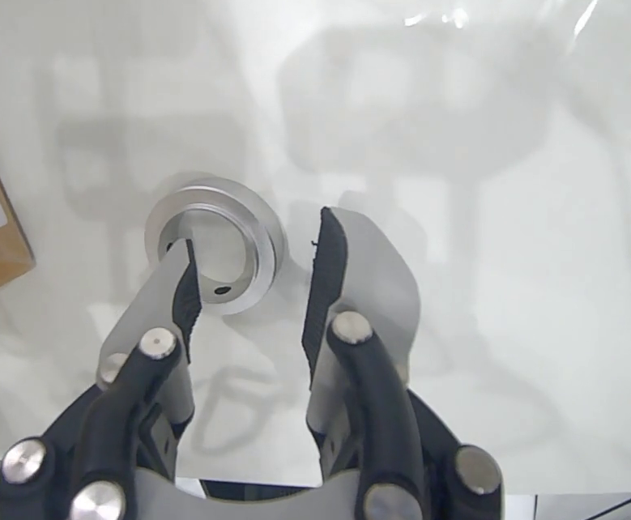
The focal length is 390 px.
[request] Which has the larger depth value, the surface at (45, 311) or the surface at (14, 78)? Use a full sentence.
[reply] In terms of distance to the camera, between the surface at (45, 311) and the surface at (14, 78) the larger belongs to the surface at (45, 311).
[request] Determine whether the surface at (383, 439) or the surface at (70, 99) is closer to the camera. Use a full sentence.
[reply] In the comparison between the surface at (383, 439) and the surface at (70, 99), the closer to the camera is the surface at (383, 439).
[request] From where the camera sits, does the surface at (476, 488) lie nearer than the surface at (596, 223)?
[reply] Yes.
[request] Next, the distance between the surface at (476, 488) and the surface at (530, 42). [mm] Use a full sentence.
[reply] The actual distance between the surface at (476, 488) and the surface at (530, 42) is close to 104 millimetres.
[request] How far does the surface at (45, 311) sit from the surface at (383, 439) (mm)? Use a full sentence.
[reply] The surface at (383, 439) and the surface at (45, 311) are 185 millimetres apart.
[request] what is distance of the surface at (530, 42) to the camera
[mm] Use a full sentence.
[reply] In this image, the depth of the surface at (530, 42) is roughly 102 millimetres.
